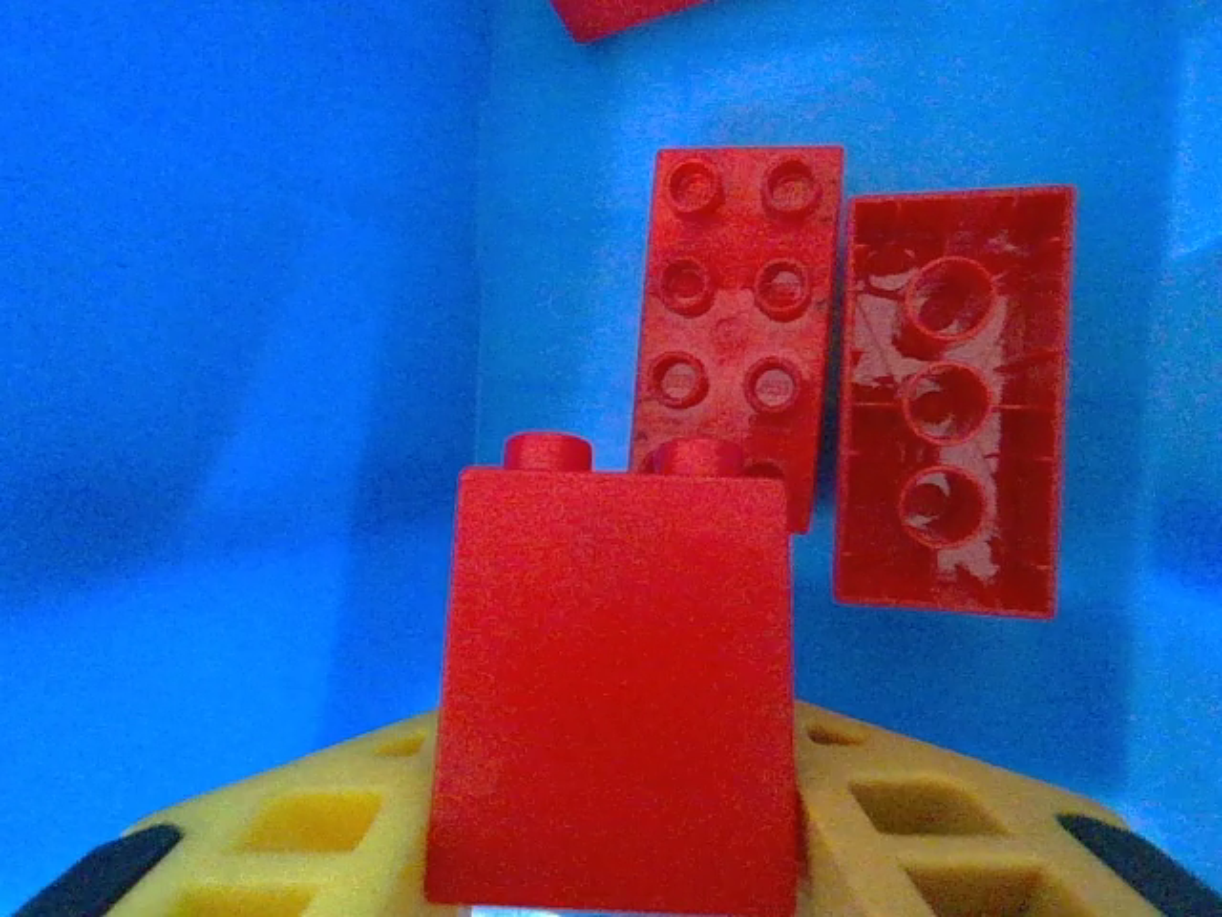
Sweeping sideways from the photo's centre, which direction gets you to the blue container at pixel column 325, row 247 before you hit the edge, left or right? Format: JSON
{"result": "left"}
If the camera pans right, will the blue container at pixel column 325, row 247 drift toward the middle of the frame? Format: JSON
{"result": "no"}
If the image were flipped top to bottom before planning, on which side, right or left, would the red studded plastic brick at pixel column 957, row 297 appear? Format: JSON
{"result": "right"}
